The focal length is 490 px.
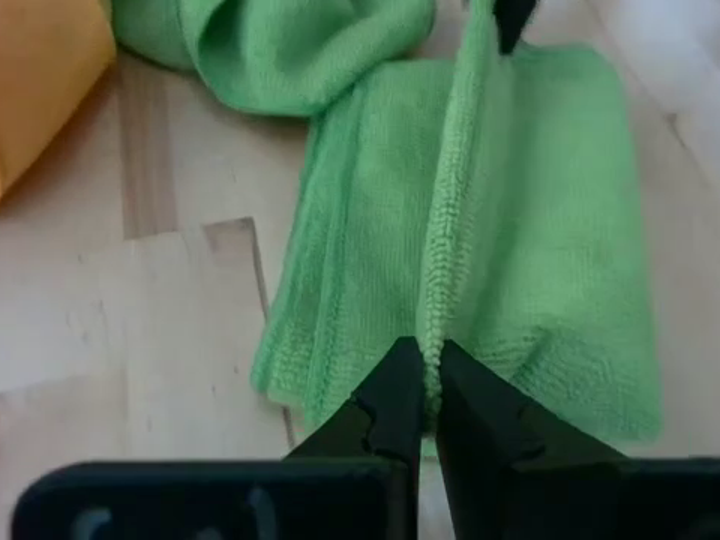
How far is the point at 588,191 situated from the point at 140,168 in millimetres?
154

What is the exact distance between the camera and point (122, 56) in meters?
0.202

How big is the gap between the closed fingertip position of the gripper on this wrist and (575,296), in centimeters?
4.9

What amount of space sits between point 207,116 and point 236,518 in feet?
0.589

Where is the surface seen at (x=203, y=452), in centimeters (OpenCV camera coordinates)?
(-4.2, 4.9, 13.3)

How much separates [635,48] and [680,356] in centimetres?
14.9

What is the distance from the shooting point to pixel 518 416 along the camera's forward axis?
68mm

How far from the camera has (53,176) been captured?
174 mm

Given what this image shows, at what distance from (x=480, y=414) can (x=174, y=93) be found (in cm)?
18.0

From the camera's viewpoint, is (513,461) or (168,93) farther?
(168,93)

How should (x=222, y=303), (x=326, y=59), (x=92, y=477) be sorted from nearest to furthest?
(x=92, y=477) → (x=222, y=303) → (x=326, y=59)

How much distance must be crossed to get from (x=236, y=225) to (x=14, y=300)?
7.0cm

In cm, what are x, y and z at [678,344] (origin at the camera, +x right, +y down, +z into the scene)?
(10.2, 2.4, 15.0)

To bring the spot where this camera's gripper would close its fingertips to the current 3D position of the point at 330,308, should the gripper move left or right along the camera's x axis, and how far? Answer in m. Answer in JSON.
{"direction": "left", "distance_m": 0.023}

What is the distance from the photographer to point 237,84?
184 millimetres

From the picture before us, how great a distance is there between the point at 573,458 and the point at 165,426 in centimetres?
11.4

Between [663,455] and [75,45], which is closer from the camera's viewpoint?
[663,455]

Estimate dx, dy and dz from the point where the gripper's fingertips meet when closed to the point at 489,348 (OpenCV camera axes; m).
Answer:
(0.018, 0.000, 0.013)

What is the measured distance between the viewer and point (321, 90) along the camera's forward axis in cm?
18.0

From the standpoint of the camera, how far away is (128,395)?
13.9cm

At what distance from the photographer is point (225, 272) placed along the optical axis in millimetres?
159

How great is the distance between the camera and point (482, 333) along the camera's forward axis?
0.124 metres

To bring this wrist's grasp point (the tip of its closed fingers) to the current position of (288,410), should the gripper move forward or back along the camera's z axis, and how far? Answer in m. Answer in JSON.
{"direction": "forward", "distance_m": 0.030}

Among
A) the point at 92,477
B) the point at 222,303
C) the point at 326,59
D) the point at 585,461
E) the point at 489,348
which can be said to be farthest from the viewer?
the point at 326,59

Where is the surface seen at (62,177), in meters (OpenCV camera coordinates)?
(-0.104, -0.032, 0.174)

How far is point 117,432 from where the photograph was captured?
0.441 feet

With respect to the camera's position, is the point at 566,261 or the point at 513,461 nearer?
the point at 513,461
